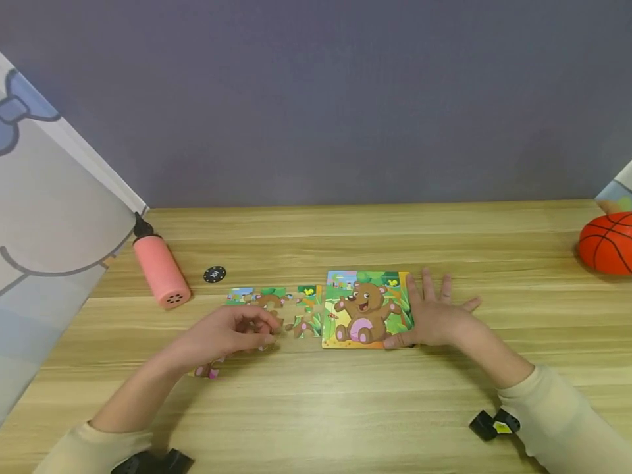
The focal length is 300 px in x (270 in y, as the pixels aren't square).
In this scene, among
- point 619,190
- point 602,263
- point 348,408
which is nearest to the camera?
point 348,408

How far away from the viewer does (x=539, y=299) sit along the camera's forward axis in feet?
1.48

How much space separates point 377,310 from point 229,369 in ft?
0.78

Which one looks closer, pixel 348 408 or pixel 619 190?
pixel 348 408

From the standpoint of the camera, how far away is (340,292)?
50.6 centimetres

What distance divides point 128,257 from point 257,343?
0.35 meters

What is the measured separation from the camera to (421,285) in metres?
0.48

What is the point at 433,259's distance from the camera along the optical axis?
1.740 feet

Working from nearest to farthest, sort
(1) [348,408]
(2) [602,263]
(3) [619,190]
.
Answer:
(1) [348,408] → (2) [602,263] → (3) [619,190]

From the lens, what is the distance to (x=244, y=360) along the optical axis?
0.45m

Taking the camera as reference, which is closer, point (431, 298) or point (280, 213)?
point (431, 298)

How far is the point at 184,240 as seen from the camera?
0.64 meters

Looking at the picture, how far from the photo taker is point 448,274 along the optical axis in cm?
50.1

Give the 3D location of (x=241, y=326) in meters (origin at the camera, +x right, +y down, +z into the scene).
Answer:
(-0.107, 0.146, 0.456)

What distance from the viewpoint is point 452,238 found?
22.20 inches

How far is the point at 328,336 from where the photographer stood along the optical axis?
0.46 metres

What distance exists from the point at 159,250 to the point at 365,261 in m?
0.36

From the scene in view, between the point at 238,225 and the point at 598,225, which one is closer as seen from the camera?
the point at 598,225

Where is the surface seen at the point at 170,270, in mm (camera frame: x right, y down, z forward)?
(-239, 62, 537)

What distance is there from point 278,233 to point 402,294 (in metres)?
0.29

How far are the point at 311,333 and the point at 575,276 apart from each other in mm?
475

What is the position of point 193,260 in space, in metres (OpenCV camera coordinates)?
(-0.227, 0.050, 0.598)

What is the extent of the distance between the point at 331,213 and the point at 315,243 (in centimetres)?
10.7
